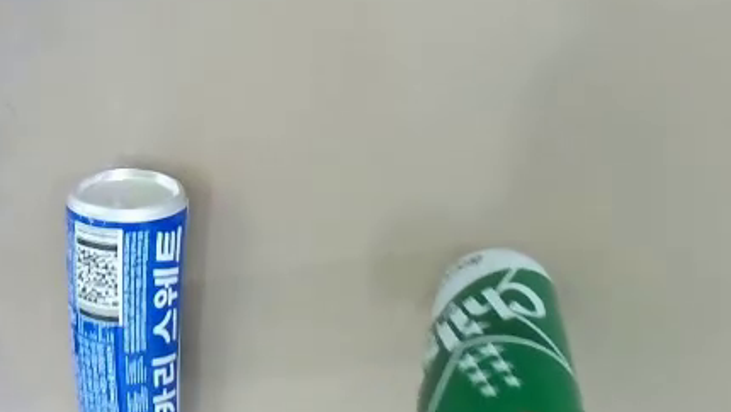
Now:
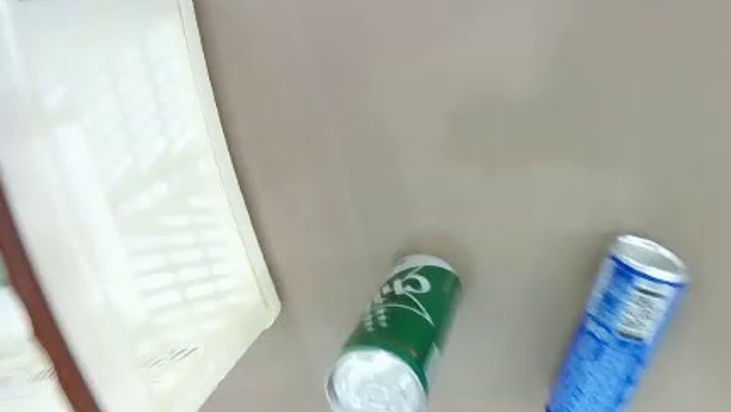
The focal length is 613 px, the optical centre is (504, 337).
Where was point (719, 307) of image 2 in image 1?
[286, 267]
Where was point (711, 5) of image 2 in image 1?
out of view
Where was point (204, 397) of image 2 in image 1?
out of view
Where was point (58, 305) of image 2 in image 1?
out of view
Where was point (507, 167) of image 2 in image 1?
[0, 103]
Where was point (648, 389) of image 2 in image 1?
[228, 397]
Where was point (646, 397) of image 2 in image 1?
[232, 409]
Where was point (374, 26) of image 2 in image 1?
out of view
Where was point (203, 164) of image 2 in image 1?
out of view
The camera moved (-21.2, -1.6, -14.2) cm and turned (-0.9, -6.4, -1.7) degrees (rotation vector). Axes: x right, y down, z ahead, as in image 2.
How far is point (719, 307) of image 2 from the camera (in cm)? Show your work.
Same point in image 1: (286, 267)
Lens distortion: too large to triangulate
Depth: about 40.3 cm
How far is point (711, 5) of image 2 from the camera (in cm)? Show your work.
Same point in image 1: out of view, so can't triangulate
Depth: about 30.3 cm
